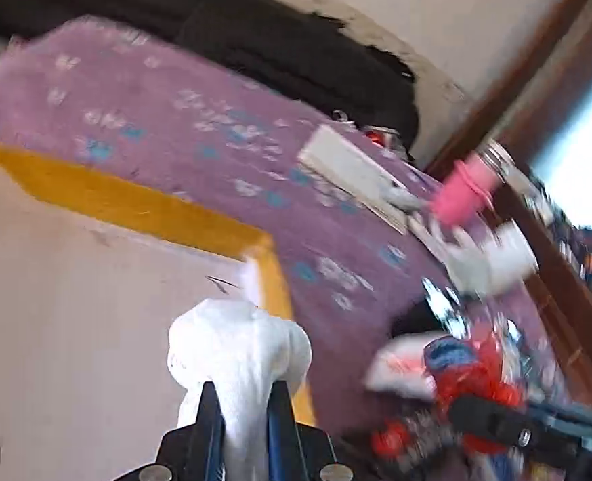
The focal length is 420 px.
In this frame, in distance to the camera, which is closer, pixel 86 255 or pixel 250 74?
pixel 86 255

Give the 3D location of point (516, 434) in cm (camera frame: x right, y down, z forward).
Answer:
(10.1, 8.1, 15.1)

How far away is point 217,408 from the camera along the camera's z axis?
95 mm

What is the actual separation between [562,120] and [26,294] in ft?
6.248

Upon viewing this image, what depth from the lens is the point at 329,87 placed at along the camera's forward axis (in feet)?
5.258

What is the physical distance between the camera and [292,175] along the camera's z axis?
529mm

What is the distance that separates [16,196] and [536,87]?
6.108 ft

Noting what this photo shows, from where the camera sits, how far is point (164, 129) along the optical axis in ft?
1.443

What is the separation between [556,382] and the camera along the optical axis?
0.550 meters

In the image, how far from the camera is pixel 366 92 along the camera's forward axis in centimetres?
165.8

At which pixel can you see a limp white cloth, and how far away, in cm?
(241, 371), 10.8 cm

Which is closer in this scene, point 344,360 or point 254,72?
point 344,360

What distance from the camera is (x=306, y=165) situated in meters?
0.576

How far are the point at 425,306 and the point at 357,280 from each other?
0.273ft

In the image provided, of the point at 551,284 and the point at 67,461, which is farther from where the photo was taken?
the point at 551,284

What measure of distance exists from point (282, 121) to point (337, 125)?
0.523 ft

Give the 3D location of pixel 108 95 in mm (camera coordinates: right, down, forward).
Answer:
(-212, -175, 430)

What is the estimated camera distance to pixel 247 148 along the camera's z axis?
51.6 cm
